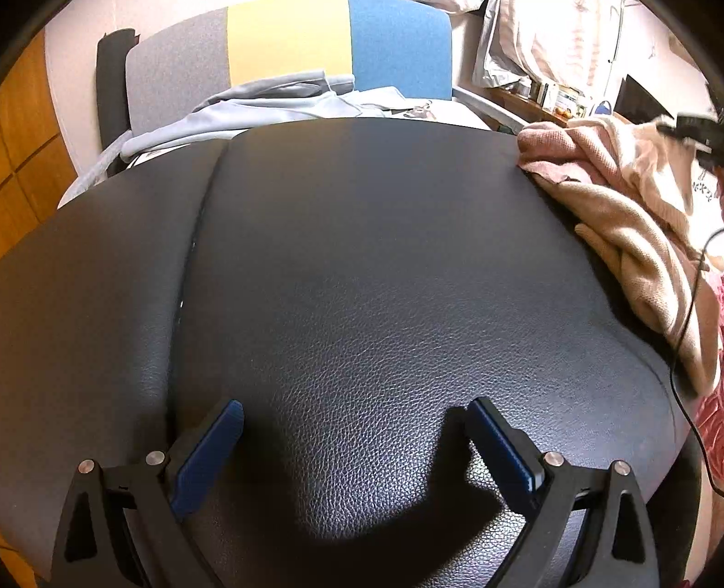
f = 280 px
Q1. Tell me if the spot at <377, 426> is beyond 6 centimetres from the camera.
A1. Yep

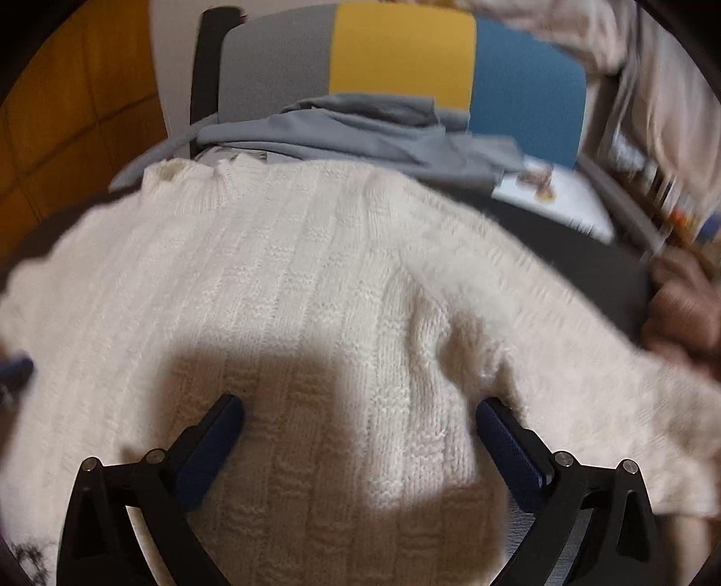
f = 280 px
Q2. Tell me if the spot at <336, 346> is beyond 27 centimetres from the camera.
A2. Nope

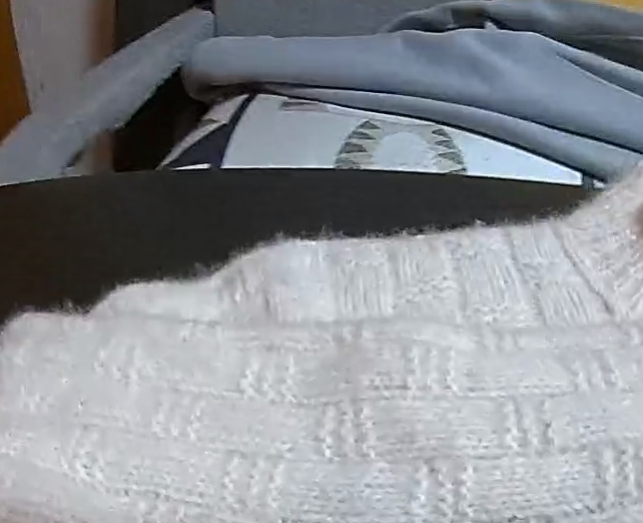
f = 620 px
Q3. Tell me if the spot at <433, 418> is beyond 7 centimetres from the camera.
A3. Yep

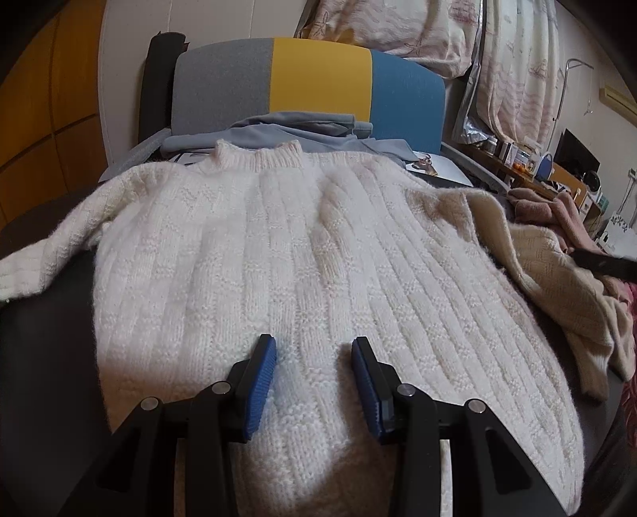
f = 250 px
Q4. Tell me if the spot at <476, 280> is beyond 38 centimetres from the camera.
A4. Nope

